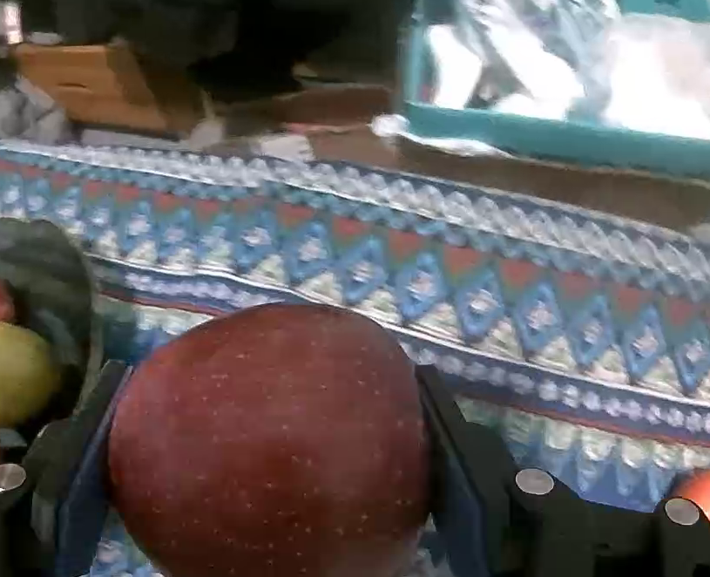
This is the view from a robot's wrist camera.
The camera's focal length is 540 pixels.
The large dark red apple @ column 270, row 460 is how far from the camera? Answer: 0.082 meters
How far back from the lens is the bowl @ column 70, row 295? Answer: 0.345 meters
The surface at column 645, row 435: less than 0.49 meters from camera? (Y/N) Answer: Y
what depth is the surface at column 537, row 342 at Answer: 0.300 meters
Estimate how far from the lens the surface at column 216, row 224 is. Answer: 0.350 meters
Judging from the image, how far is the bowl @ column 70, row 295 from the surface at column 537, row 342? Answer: 0.312 meters
